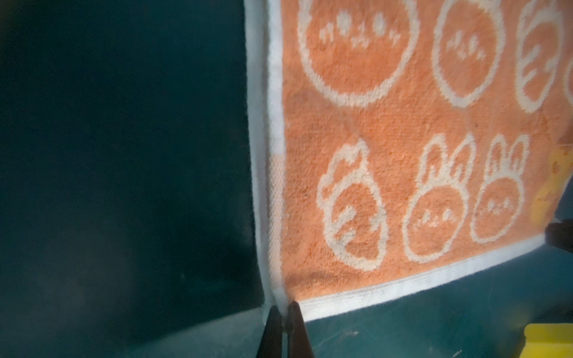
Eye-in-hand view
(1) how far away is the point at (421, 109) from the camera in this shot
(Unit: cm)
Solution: 9.4
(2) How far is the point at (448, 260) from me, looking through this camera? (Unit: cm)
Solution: 13.0
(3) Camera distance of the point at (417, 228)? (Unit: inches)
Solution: 4.4
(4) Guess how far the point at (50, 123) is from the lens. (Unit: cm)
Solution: 6.3
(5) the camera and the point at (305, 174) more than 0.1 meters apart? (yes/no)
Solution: no
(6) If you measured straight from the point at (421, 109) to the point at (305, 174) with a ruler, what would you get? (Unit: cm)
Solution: 6.4
